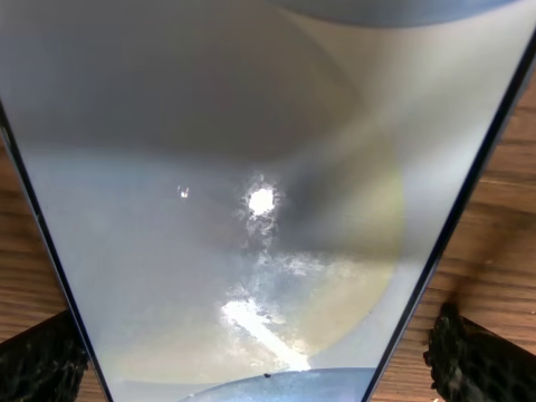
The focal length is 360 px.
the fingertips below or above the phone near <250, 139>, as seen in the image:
below
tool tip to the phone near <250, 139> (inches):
2.2
